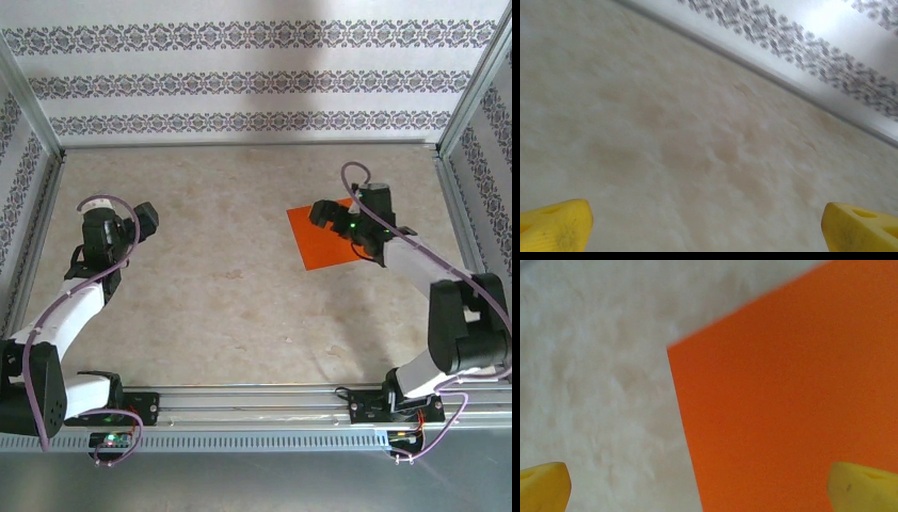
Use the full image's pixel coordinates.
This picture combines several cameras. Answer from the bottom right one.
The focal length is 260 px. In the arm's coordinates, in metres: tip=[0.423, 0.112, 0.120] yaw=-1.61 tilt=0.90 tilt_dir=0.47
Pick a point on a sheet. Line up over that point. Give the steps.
Sheet: pixel (798, 400)
Going straight down, the gripper lands at: (779, 467)
Offset right in the image ≈ 0.017 m
Offset up in the image ≈ 0.044 m
Image right, in the arm's axes = (cos(yaw), sin(yaw)) = (cos(-1.61), sin(-1.61)) = (-0.039, -0.999)
Image up, in the arm's axes = (-sin(yaw), cos(yaw)) = (0.999, -0.039)
Move = offset right · image right + offset up · image up = 0.017 · (-0.039, -0.999) + 0.044 · (0.999, -0.039) = (0.043, -0.019) m
Target = tip + move = (0.423, 0.112) + (0.043, -0.019) = (0.466, 0.093) m
Distance to move = √(0.043² + (-0.019)²) = 0.047 m
Already lined up (within 0.02 m)? 0.047 ≥ 0.02, so no
